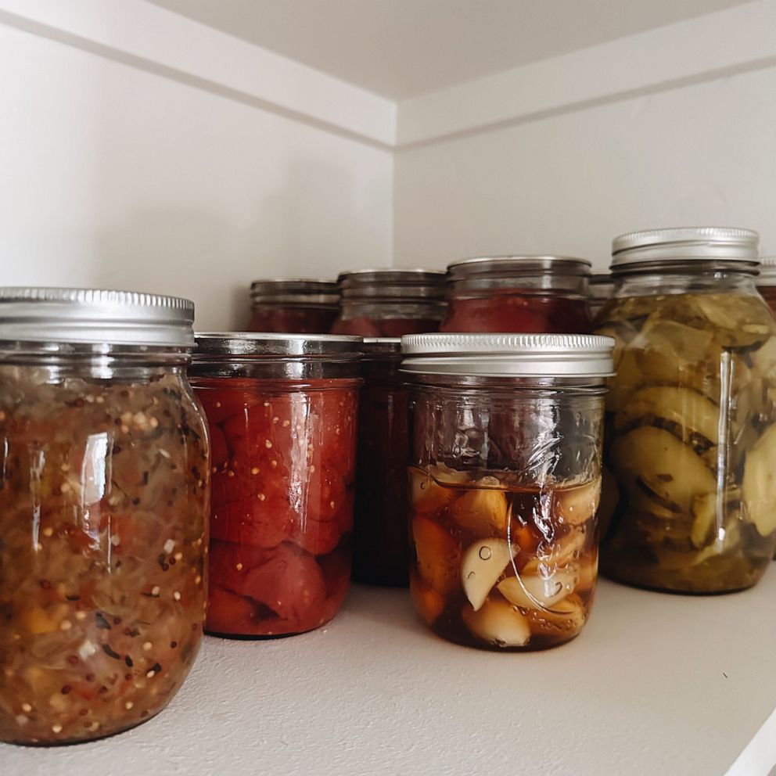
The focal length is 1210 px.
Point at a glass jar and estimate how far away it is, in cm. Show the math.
Location: (505, 484)
Endpoints: (503, 648), (505, 336)
Apparent span = sqrt((505 - 503)^2 + (648 - 336)^2) = 312 px
Actual span ≈ 13.2 cm
Distance from the camera = focal length * actual span / apparent span = 1210 * 13.2 / 312 = 51.2 cm
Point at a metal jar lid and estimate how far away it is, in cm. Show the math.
Location: (509, 354)
Endpoints: (401, 351), (611, 356)
Apparent span = sqrt((611 - 401)^2 + (356 - 351)^2) = 210 px
Actual span ≈ 8.8 cm
Distance from the camera = focal length * actual span / apparent span = 1210 * 8.8 / 210 = 50.7 cm
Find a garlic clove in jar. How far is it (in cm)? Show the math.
Location: (540, 587)
Endpoints: (501, 594), (579, 580)
Apparent span = sqrt((579 - 501)^2 + (594 - 580)^2) = 79 px
Actual span ≈ 3.3 cm
Distance from the camera = focal length * actual span / apparent span = 1210 * 3.3 / 79 = 50.5 cm
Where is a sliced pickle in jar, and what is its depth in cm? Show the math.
Location: (662, 468)
Endpoints: (616, 440), (710, 492)
Apparent span = sqrt((710 - 616)^2 + (492 - 440)^2) = 107 px
Actual span ≈ 5.1 cm
Distance from the camera = focal length * actual span / apparent span = 1210 * 5.1 / 107 = 57.7 cm
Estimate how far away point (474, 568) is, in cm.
50.7
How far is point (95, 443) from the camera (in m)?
0.428
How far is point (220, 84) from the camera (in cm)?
66.7
